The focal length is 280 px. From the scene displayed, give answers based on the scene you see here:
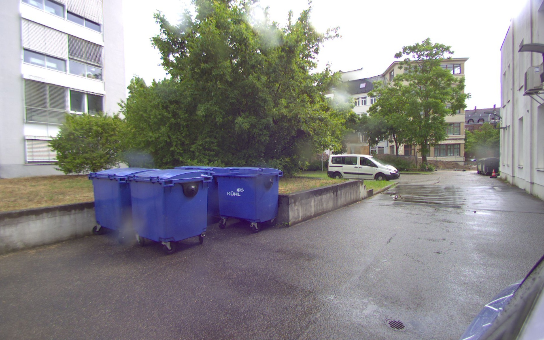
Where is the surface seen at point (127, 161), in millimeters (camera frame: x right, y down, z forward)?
(-5804, -191, 11626)

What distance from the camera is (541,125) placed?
34.6ft

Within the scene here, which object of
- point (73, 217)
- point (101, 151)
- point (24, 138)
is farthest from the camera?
point (24, 138)

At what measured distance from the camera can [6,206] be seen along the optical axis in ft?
18.3

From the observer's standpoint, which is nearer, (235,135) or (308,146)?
(235,135)

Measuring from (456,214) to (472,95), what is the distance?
30272 millimetres

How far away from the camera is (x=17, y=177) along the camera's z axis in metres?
12.7

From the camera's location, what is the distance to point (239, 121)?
8.83 m

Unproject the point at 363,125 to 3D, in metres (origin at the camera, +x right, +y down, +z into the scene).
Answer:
(11.65, -4.95, 34.59)

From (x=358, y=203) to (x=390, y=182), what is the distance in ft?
25.6

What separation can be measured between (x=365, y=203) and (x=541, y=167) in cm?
692

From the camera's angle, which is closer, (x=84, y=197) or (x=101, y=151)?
(x=84, y=197)

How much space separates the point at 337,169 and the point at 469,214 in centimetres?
1271

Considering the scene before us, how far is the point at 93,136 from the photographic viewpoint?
13539 millimetres

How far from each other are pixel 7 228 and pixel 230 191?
3823mm

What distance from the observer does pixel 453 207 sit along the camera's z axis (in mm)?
8850

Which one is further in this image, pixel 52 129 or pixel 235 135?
pixel 52 129

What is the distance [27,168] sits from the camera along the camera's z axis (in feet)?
49.2

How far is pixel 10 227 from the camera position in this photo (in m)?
4.72

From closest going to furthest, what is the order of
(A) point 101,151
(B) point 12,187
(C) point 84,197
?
(C) point 84,197
(B) point 12,187
(A) point 101,151

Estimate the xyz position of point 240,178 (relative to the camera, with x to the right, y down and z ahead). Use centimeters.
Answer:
(-59, 23, 590)

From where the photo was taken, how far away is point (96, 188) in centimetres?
566

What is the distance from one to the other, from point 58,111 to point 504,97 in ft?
93.3
